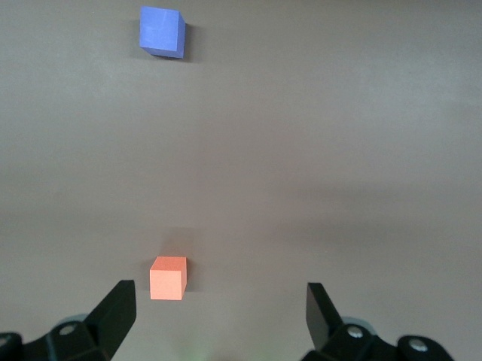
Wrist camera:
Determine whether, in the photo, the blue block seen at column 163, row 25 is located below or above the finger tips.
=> above
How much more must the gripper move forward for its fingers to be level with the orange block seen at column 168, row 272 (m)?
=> 0.378
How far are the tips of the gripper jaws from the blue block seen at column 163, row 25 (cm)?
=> 43.7
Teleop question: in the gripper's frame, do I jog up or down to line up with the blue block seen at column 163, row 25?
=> up
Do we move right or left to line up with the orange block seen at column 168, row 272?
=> left
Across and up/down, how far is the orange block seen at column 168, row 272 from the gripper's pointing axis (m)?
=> left 0.128 / down 0.159
